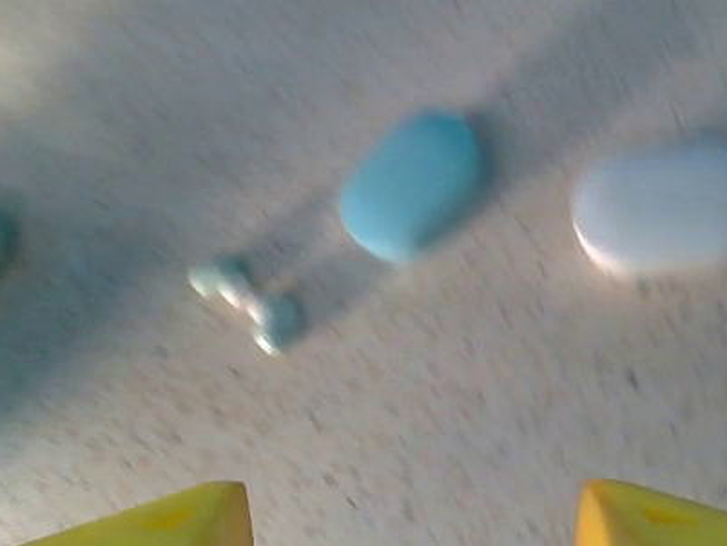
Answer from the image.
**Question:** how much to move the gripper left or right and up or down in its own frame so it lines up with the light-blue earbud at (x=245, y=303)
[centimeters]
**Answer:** Left 6.6 cm and down 7.5 cm

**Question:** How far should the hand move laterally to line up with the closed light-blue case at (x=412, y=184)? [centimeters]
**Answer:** Right 0.2 cm

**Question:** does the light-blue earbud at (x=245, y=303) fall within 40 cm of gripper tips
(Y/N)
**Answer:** Y

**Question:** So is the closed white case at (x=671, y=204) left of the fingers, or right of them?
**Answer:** Right

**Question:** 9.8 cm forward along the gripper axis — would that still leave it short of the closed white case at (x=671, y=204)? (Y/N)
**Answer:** Y

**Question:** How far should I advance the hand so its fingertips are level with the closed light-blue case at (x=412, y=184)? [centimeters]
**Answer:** 17.4 cm

